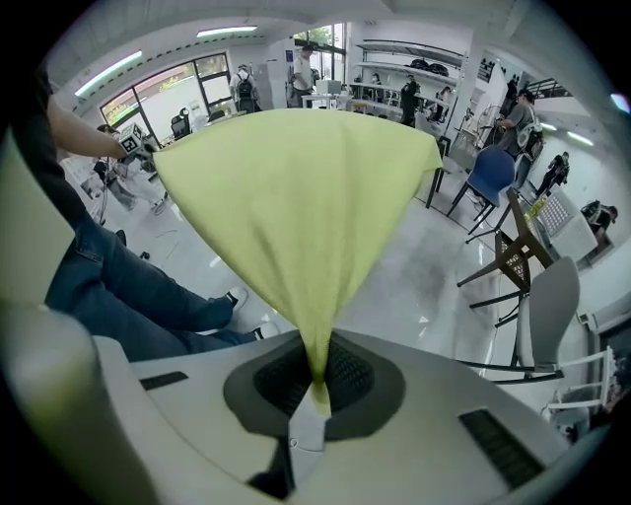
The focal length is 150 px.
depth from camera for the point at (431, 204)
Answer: Looks like 166.8 centimeters.
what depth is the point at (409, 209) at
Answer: Roughly 162.6 centimeters.
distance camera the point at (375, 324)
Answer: About 100.3 centimeters.
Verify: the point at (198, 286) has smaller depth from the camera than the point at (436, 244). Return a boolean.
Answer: True
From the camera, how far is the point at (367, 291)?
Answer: Roughly 113.9 centimeters.
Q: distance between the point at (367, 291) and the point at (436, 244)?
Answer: 96.5 centimeters or so.
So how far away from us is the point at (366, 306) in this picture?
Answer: Estimated at 107.7 centimeters.
